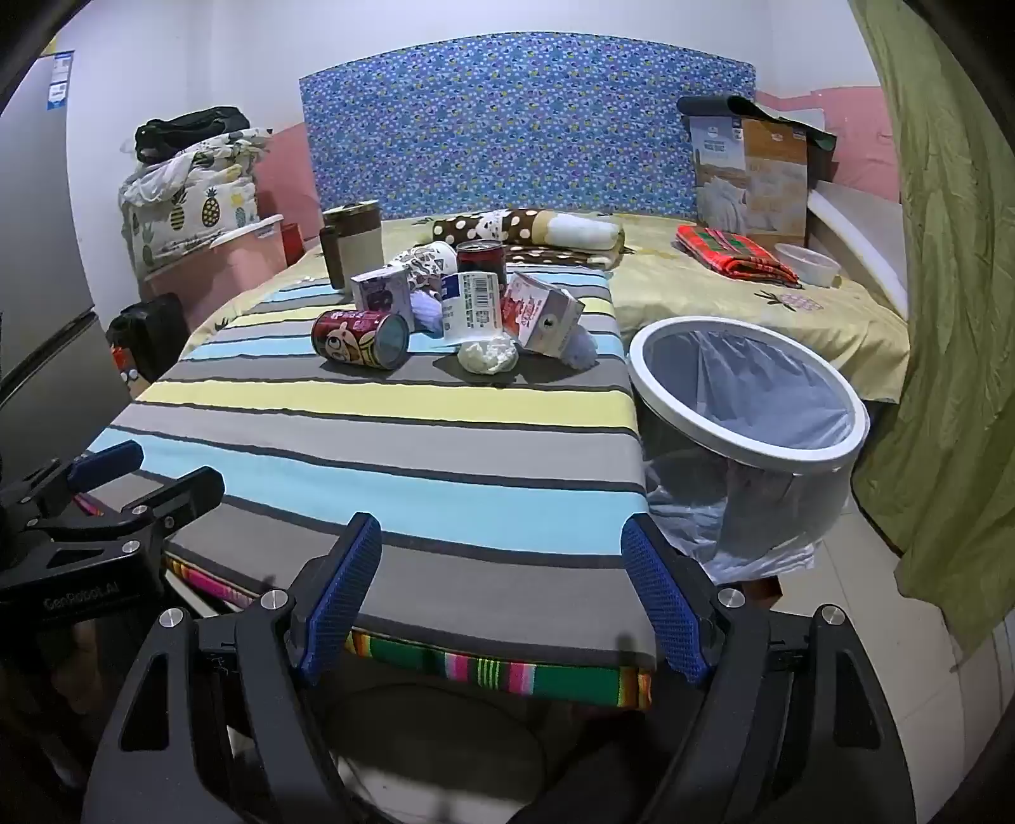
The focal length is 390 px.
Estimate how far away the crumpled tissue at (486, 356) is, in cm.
32.4
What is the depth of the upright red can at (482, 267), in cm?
39.0
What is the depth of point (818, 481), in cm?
22.2
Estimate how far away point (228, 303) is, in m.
0.82
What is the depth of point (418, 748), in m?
0.44
